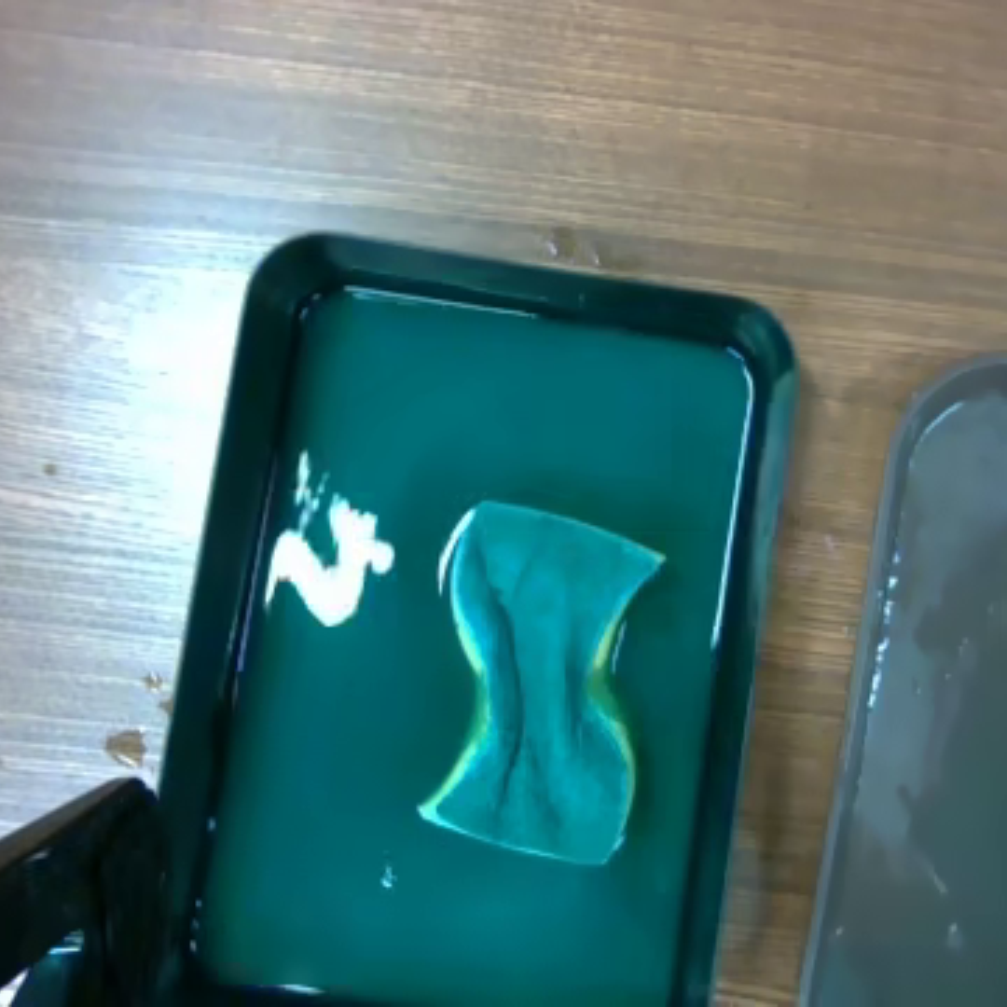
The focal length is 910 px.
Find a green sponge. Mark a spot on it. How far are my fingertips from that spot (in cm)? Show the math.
Where the fingertips would meet: pixel (614, 827), depth ≈ 9.5 cm
Green sponge: pixel (544, 574), depth ≈ 30.9 cm
Forward = object depth − fingertip depth = 30.9 − 9.5 = 21.4 cm
Right of the fingertips ≈ -2.6 cm
Down from the fingertips ≈ -1.0 cm
Straight-line distance = √(forward² + right² + down²) = √(21.4² + (-2.6)² + (-1.0)²) = 21.6 cm
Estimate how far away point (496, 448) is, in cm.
33.9
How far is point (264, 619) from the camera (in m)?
0.33
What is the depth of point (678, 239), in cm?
35.2
